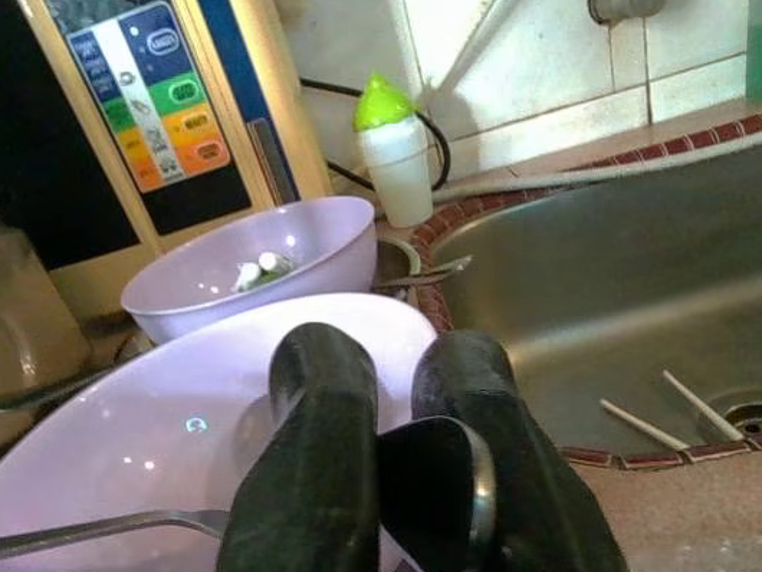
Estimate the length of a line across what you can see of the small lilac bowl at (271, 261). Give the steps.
Actual size ~ 13.6 cm
Edges: (122, 300), (375, 235)
Size in pixels = sqrt((375 - 122)**2 + (300 - 235)**2) = 261 px
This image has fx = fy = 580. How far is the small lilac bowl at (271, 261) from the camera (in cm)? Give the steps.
Depth = focal length * actual size / size in pixels = 580 * 13.6 / 261 = 30.2 cm
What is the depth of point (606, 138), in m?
0.519
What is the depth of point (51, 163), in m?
0.380
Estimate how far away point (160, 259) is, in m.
0.346
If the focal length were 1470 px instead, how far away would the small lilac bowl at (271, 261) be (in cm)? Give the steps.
Depth = focal length * actual size / size in pixels = 1470 * 13.6 / 261 = 76.6 cm
